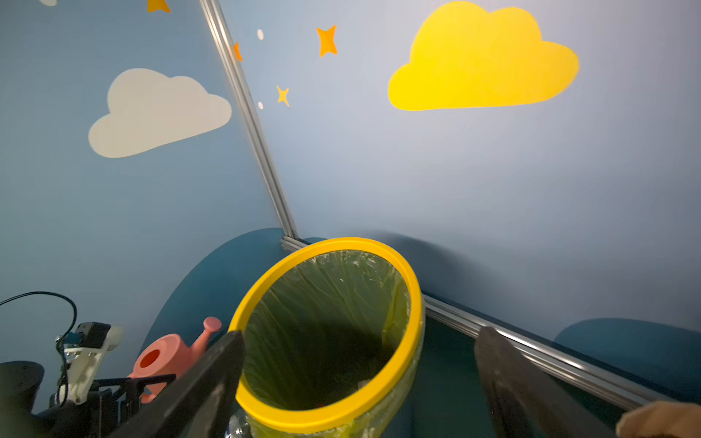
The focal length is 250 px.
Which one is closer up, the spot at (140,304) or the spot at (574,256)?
the spot at (574,256)
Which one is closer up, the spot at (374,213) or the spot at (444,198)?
the spot at (444,198)
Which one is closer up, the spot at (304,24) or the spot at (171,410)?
the spot at (171,410)
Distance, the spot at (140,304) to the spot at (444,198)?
747mm
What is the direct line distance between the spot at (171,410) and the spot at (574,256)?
498mm
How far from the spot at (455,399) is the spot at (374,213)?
387mm
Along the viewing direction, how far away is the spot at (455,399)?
479mm
